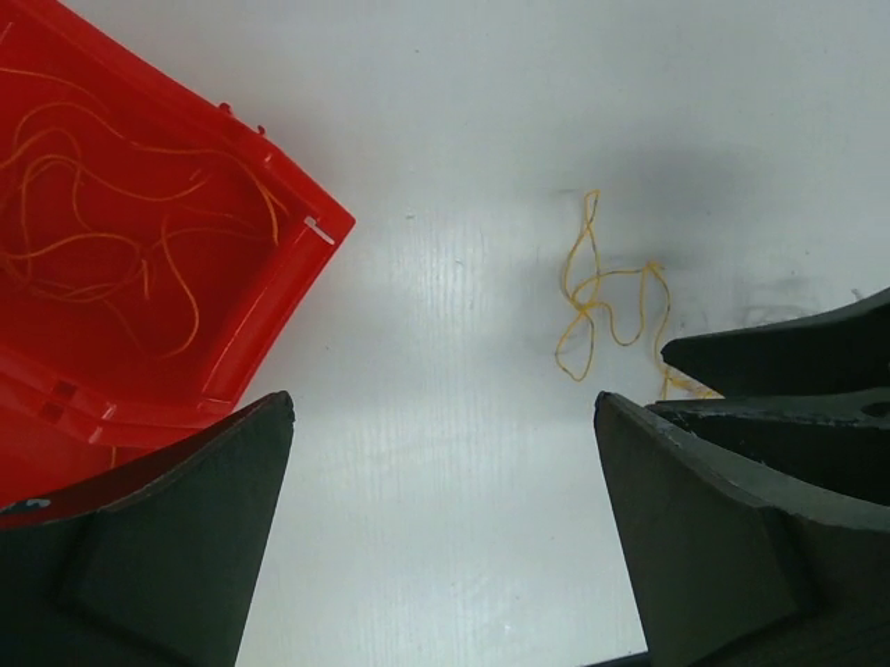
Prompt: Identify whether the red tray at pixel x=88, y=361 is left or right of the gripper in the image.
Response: Confirmed: left.

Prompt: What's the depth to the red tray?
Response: Close to 215mm.

